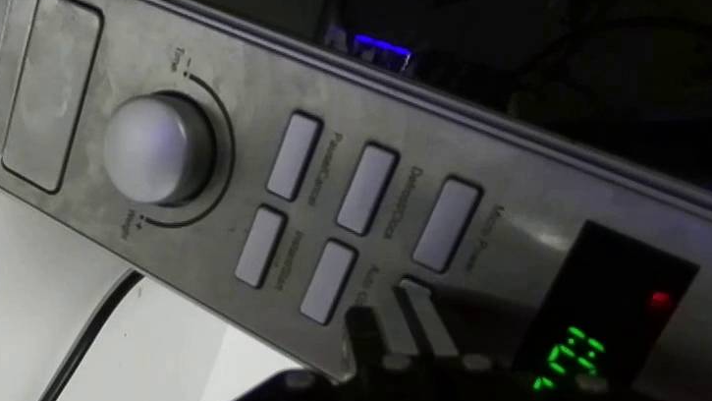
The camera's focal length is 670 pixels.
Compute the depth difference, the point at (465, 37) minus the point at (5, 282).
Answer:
around -10.8 centimeters
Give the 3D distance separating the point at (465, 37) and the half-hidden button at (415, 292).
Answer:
around 6.0 centimeters
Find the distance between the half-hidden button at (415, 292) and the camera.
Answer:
around 16.5 centimeters
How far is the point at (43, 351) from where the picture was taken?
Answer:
around 31.4 centimeters
